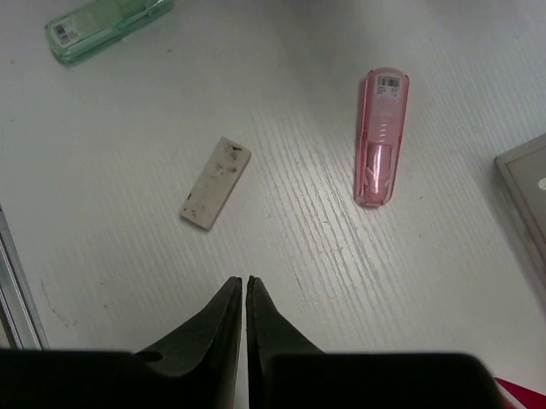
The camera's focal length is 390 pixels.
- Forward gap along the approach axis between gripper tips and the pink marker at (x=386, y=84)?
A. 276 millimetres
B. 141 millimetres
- B. 141 millimetres
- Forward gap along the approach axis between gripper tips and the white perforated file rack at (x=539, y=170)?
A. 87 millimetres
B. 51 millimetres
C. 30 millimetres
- A. 87 millimetres
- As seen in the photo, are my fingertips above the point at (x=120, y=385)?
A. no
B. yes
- B. yes
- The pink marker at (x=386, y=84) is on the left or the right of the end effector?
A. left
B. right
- B. right
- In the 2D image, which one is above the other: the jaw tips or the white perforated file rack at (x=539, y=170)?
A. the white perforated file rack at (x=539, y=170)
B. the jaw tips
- A. the white perforated file rack at (x=539, y=170)
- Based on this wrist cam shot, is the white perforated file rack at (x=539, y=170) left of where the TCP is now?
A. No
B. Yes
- A. No
